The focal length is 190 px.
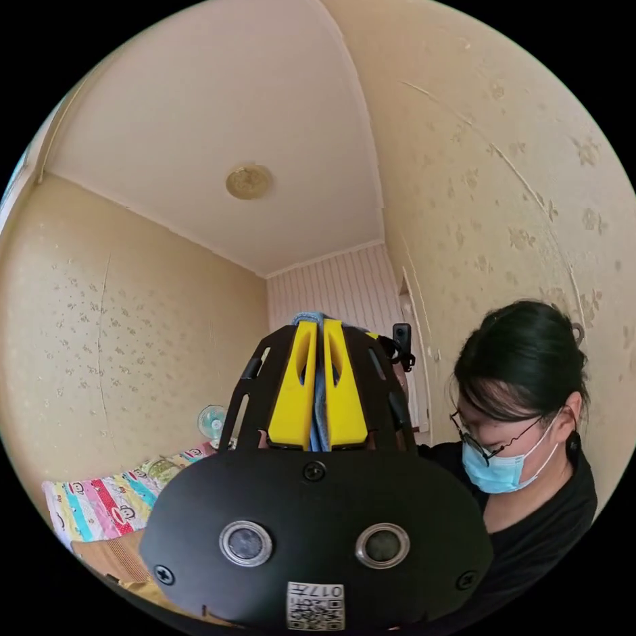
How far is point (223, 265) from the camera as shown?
274.0 cm

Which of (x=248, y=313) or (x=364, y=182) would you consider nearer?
(x=364, y=182)

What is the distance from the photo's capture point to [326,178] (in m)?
1.817

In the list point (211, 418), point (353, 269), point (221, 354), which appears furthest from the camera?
point (353, 269)

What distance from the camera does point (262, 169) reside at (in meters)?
1.570

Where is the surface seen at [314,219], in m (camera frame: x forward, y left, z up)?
(2.480, 0.055, 1.385)

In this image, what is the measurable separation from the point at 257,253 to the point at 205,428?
8.513 ft

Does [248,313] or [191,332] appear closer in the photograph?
[191,332]

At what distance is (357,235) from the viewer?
301.9 cm

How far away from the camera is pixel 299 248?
310.3 cm

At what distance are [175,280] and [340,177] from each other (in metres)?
2.259

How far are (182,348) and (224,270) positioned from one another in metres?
1.403

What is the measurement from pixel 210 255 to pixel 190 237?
42.2 cm

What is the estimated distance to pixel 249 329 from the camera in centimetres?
305.8

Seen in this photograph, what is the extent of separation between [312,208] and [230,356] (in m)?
2.306

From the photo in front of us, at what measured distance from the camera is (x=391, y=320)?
2.859 metres

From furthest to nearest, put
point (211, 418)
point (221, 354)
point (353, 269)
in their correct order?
point (353, 269)
point (221, 354)
point (211, 418)

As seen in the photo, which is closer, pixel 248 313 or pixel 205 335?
pixel 205 335

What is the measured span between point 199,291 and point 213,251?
76.1cm

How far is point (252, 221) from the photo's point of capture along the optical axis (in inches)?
88.86

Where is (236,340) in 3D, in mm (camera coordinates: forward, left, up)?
(2717, 1224, -341)

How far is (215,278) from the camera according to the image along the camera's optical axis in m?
2.536

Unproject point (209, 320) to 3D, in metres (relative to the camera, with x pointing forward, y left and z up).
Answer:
(2.298, 1.443, -0.030)
